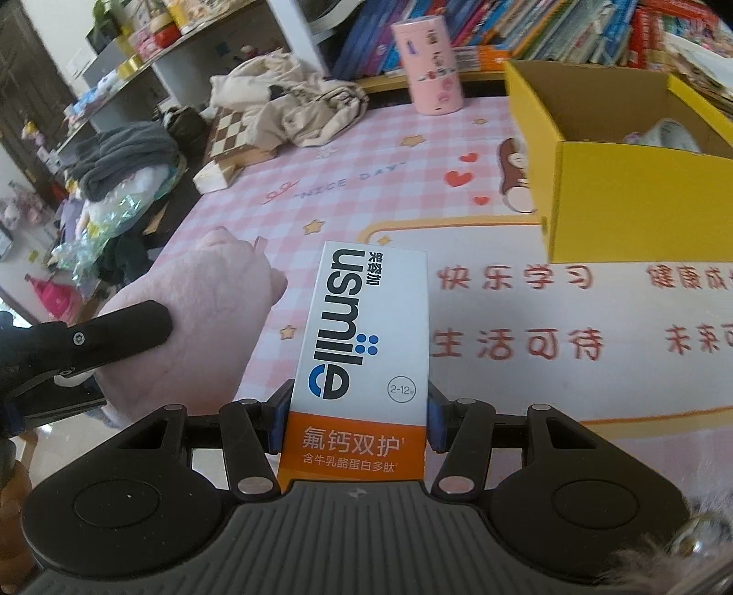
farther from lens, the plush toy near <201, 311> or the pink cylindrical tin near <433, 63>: pink cylindrical tin
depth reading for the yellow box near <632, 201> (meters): 0.183
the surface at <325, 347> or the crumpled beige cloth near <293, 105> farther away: crumpled beige cloth near <293, 105>
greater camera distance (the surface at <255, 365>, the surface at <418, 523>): surface at <255, 365>
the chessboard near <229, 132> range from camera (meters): 0.561
